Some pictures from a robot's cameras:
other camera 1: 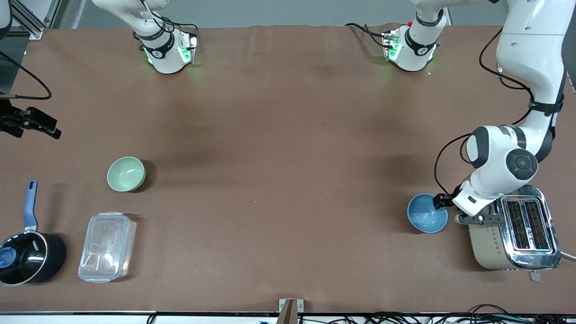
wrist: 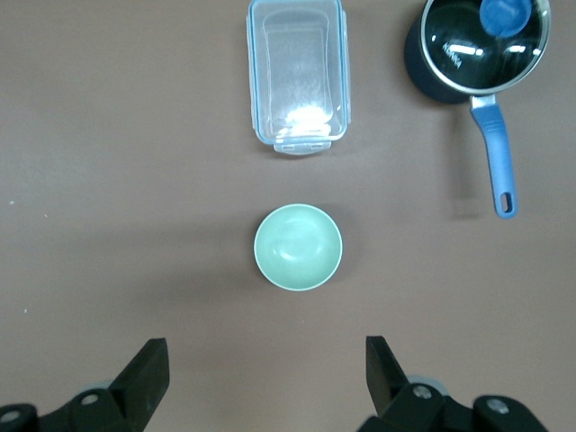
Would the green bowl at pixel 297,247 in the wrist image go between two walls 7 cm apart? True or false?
False
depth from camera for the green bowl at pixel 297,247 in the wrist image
About 57.3 cm
